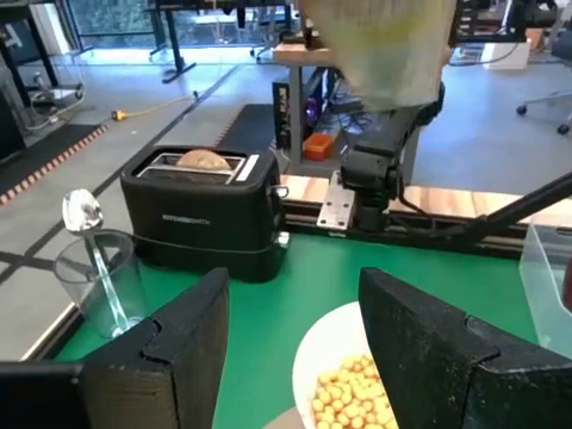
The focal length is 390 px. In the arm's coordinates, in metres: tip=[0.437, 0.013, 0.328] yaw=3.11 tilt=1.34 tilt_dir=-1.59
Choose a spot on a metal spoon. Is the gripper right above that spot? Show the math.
Metal spoon: pixel (82, 213)
Going straight down, the gripper lands: below the picture
Gap right in the picture ≈ -0.233 m
Gap up in the picture ≈ 0.304 m
Picture right, in the arm's axes = (cos(yaw), sin(yaw)) = (cos(3.11), sin(3.11)) = (-1.000, 0.032)
Picture up, in the arm's axes = (-sin(yaw), cos(yaw)) = (-0.032, -1.000)
Move = gap right · picture right + gap up · picture up = -0.233 · (-1.000, 0.032) + 0.304 · (-0.032, -1.000) = (0.223, -0.311) m
Goal = tip + move = (0.437, 0.013) + (0.223, -0.311) = (0.660, -0.298) m
Length of the move = √(0.223² + (-0.311)²) = 0.383 m
Lined up (within 0.02 m)? 0.383 ≥ 0.02, so no
